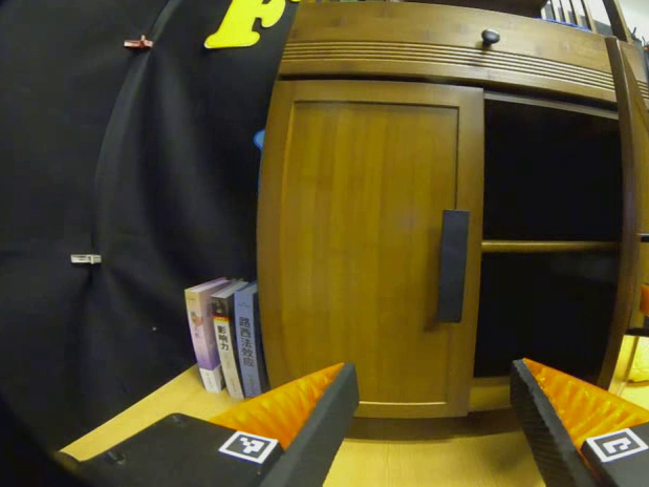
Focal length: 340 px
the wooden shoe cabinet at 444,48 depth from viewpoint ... 361mm
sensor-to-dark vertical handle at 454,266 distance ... 360mm
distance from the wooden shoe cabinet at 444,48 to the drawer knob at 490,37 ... 69mm
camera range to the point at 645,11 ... 802mm
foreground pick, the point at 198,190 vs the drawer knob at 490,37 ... The drawer knob at 490,37
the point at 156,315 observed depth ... 923mm
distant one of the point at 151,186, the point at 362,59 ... The point at 151,186
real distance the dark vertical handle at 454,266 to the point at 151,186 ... 867mm
